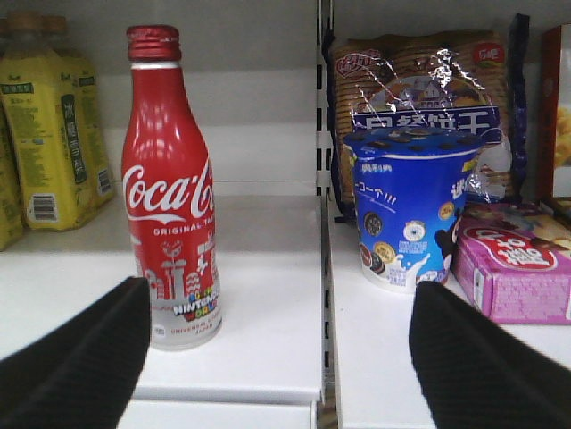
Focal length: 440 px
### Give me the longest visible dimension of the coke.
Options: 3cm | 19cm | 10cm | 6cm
19cm

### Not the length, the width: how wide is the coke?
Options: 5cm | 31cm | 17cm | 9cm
5cm

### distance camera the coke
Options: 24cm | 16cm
24cm

